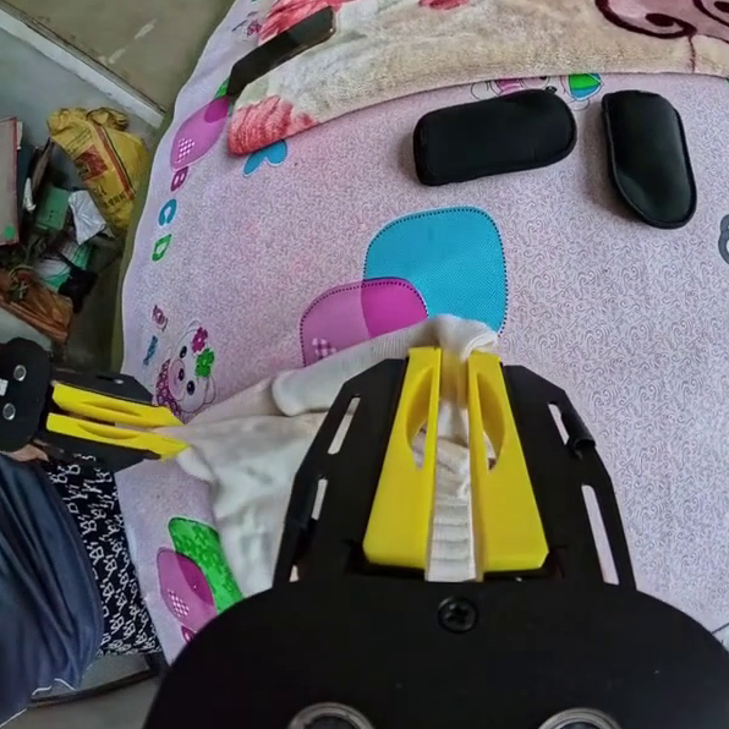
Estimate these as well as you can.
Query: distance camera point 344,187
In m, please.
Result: roughly 0.384 m
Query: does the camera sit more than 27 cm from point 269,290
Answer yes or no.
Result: yes
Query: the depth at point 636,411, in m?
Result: roughly 0.236 m
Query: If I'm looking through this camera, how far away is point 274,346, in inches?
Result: roughly 15.8 in
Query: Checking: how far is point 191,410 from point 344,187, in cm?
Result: roughly 35.2 cm
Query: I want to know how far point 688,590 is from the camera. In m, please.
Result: roughly 0.193 m
